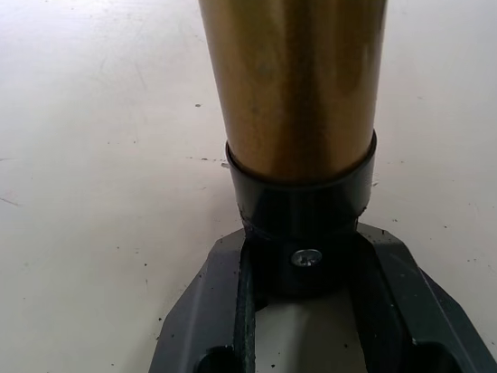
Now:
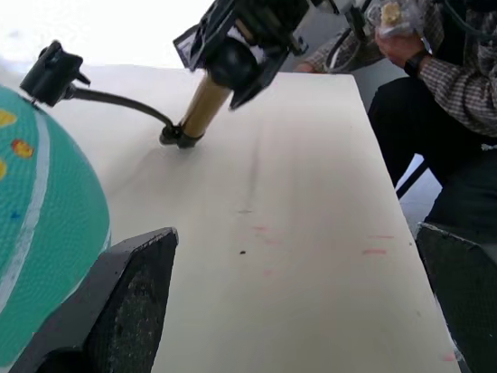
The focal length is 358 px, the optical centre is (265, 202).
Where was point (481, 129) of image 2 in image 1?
out of view
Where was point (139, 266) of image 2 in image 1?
on the gripper
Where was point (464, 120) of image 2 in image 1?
out of view
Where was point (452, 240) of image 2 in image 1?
on the gripper
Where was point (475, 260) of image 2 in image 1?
on the gripper
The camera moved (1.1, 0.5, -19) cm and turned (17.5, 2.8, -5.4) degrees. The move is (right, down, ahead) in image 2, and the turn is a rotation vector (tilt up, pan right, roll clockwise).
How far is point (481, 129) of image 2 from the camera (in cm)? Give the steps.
Same point in image 1: out of view, so can't triangulate
Estimated depth ≈ 80.4 cm
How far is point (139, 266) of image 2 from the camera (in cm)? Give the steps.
Same point in image 1: it moves with the camera, so can't triangulate
Estimated depth ≈ 7.5 cm
